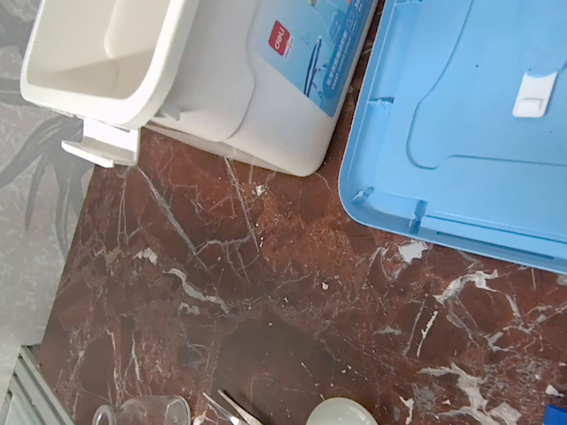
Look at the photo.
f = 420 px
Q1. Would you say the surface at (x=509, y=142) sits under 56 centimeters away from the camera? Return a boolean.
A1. true

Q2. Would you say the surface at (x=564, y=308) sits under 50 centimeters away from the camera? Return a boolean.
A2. true

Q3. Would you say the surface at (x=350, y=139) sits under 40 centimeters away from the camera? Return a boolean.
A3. true

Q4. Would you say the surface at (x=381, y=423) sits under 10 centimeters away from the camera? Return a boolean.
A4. false

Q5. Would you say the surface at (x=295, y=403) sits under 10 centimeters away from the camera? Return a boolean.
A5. false

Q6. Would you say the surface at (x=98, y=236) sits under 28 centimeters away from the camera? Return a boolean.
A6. false

